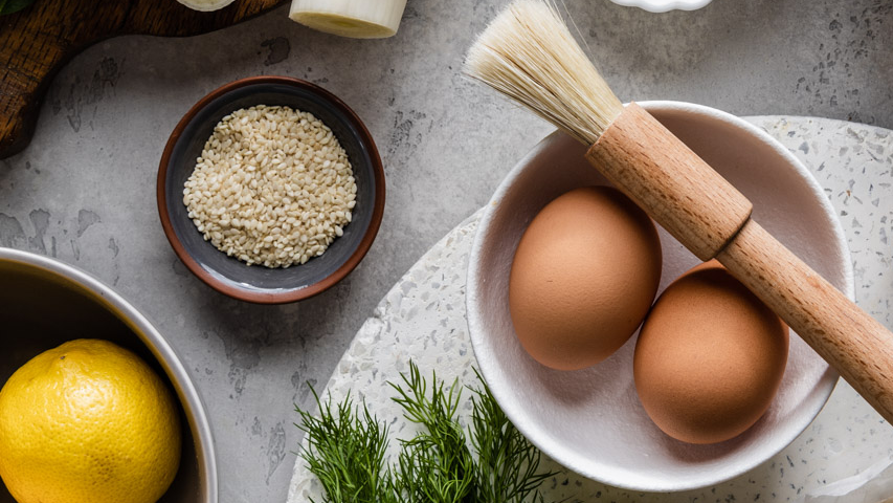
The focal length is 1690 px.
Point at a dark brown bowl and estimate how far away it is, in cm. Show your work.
Pixel: (254, 271)
Endpoints: (231, 83), (305, 297)
Size in the image = sqrt((305 - 231)**2 + (297 - 83)**2) = 226 px
Actual size ~ 7.4 cm
Distance from the camera = focal length * actual size / size in the image = 1690 * 7.4 / 226 = 55.3 cm
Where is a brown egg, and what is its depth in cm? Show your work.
Pixel: (709, 357)
Endpoints: (694, 443), (720, 265)
Size in the image = sqrt((720 - 694)**2 + (443 - 265)**2) = 180 px
Actual size ~ 5.1 cm
Distance from the camera = focal length * actual size / size in the image = 1690 * 5.1 / 180 = 47.9 cm
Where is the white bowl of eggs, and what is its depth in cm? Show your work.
Pixel: (645, 321)
Endpoints: (474, 250), (832, 388)
Size in the image = sqrt((832 - 474)**2 + (388 - 250)**2) = 384 px
Actual size ~ 11.4 cm
Distance from the camera = focal length * actual size / size in the image = 1690 * 11.4 / 384 = 50.2 cm
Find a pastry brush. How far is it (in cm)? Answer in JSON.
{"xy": [732, 237], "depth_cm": 47.9}
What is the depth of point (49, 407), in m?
0.497
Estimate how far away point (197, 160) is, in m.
0.553
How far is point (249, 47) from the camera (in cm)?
56.4
